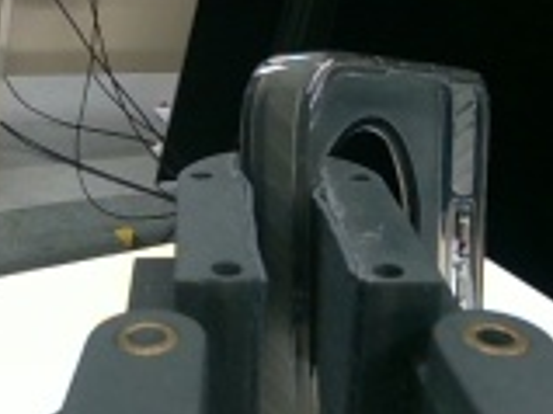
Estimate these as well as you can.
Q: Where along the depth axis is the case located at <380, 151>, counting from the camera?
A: 0.142 m
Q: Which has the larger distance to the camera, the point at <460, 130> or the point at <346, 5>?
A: the point at <346, 5>
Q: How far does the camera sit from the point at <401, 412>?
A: 0.084 m
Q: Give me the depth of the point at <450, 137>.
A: 0.154 m
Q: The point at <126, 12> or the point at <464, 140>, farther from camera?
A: the point at <126, 12>
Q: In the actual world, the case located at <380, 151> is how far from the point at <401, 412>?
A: 0.067 m
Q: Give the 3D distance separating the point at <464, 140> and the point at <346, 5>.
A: 1.390 m
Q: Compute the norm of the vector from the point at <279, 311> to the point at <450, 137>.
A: 0.061 m
